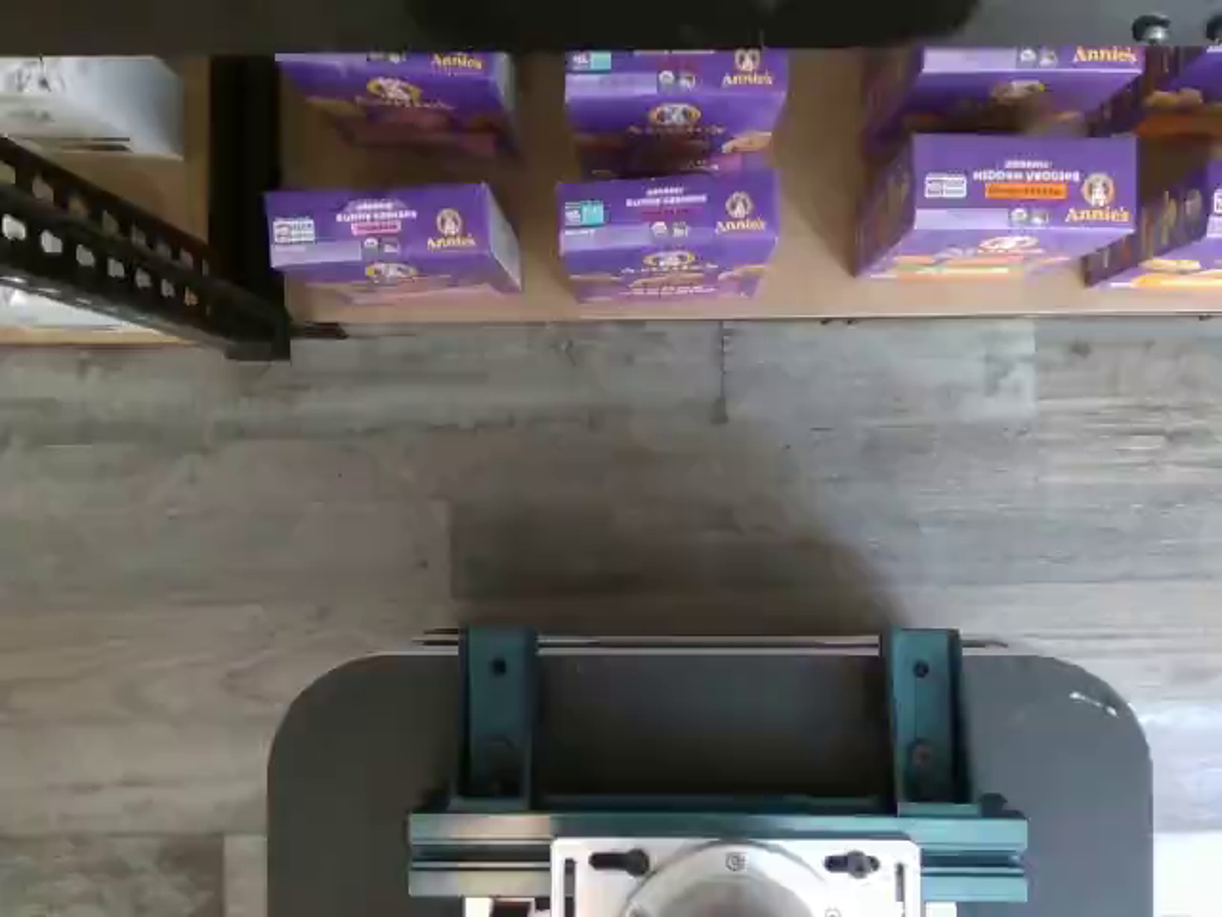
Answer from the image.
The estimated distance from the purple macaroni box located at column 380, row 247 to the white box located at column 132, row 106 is 26 cm.
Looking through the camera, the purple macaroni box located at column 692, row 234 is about 72 cm away.
